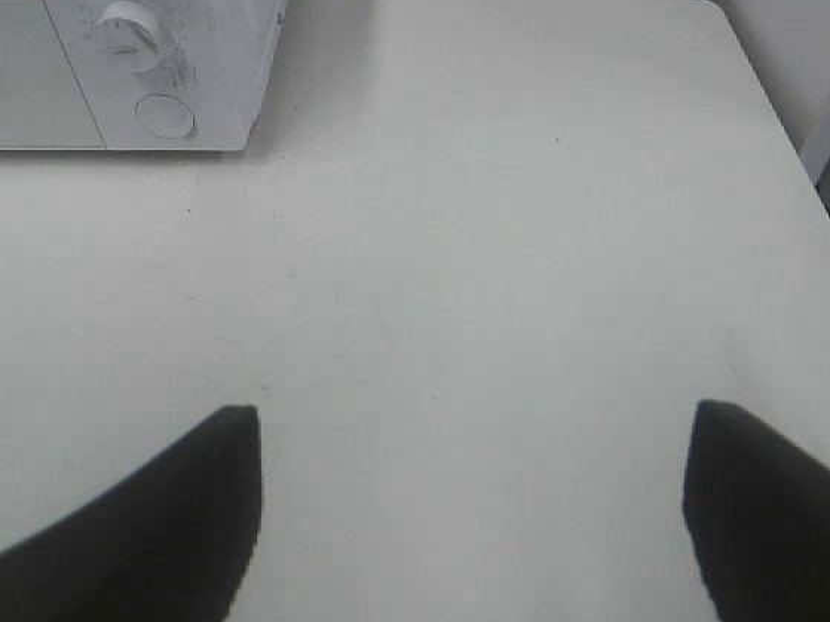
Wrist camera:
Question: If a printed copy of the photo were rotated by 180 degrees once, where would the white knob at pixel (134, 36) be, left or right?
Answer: right

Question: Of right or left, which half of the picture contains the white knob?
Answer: left

